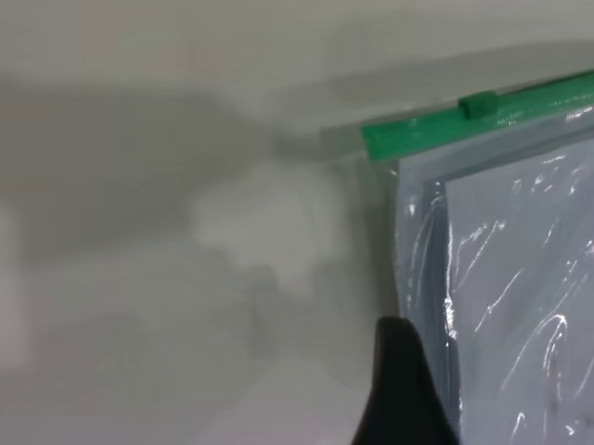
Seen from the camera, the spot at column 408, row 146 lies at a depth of 17.6 centimeters.
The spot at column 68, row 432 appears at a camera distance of 15.6 centimeters.
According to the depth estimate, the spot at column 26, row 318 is 15.1 centimeters from the camera.
